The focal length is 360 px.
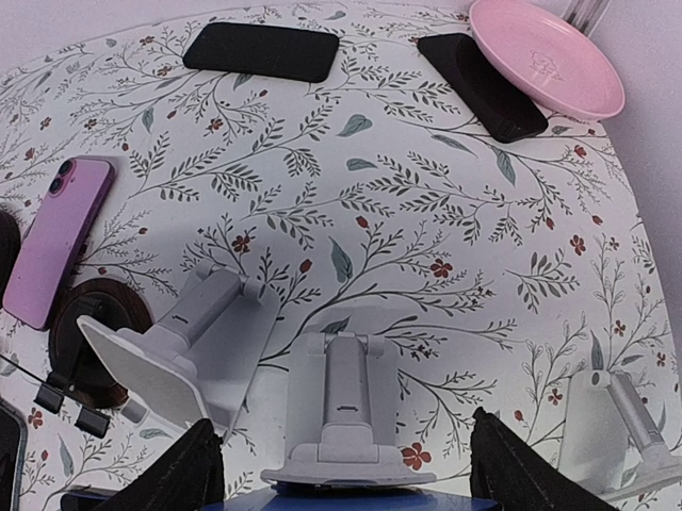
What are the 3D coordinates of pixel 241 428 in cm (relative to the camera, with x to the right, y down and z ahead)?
(-6.3, 10.8, 20.2)

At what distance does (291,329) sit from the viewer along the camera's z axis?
0.225 metres

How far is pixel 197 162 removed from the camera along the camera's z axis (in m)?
0.266

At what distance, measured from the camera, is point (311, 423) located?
20.1 centimetres

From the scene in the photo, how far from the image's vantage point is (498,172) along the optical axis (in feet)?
0.904

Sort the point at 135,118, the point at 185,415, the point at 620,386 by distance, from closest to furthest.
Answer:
1. the point at 185,415
2. the point at 620,386
3. the point at 135,118

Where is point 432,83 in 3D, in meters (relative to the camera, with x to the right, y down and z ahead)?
(0.084, -0.159, 0.308)

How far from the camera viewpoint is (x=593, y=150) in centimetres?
29.5

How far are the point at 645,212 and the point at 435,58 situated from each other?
0.949 ft

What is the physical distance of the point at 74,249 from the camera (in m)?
0.222

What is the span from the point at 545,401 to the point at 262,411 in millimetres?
191

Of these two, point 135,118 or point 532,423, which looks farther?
point 135,118

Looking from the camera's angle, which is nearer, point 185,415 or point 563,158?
point 185,415

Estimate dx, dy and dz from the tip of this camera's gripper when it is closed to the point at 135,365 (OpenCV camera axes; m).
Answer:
(-0.086, -0.006, 0.035)

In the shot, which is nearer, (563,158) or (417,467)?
(417,467)

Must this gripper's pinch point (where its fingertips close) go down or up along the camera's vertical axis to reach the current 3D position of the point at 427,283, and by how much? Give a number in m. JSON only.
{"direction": "up", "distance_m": 0.032}

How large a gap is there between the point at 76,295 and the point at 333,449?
0.698 feet

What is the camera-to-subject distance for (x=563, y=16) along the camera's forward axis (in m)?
0.348

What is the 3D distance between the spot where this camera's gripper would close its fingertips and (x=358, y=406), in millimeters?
64

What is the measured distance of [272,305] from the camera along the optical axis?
225 mm

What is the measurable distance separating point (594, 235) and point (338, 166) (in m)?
0.225

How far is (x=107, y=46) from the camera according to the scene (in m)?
0.322

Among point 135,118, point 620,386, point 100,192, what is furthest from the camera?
point 135,118

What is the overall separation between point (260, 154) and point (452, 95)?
7.16 inches

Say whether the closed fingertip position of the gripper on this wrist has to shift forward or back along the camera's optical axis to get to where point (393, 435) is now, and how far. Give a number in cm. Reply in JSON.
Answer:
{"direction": "forward", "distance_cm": 10.9}

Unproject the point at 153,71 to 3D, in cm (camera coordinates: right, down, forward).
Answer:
(-19.1, -18.4, 30.3)

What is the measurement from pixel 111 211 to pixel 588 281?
386mm
